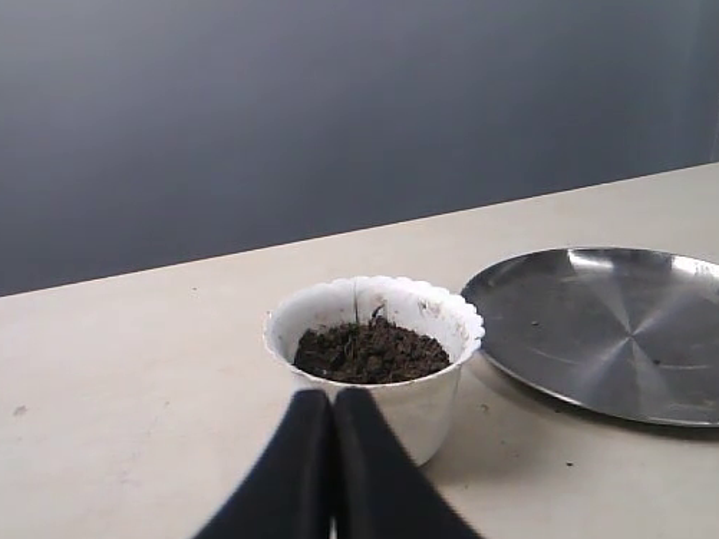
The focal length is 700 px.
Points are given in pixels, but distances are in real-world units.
Please determine how far apart pixel x=520, y=509 and pixel x=59, y=455 are.
284 mm

Please determine how far apart pixel x=495, y=168 and pixel x=205, y=435 are.
793 mm

Please determine how far apart pixel x=244, y=69 and pixel x=382, y=254 are.
383 mm

Which sits further from the lens, pixel x=244, y=69 or pixel x=382, y=254?
pixel x=244, y=69

